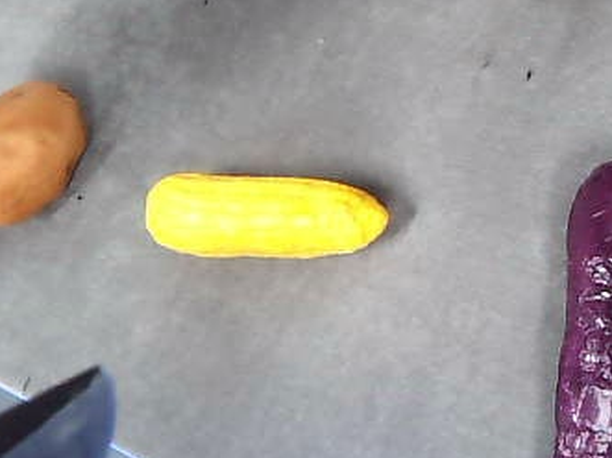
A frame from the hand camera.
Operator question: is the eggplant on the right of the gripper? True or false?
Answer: true
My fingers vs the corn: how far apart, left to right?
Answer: For the corn: 7.0 cm left.
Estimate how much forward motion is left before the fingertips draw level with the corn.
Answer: Estimated 26.1 cm.
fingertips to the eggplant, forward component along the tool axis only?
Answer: 17.5 cm from the fingertips.
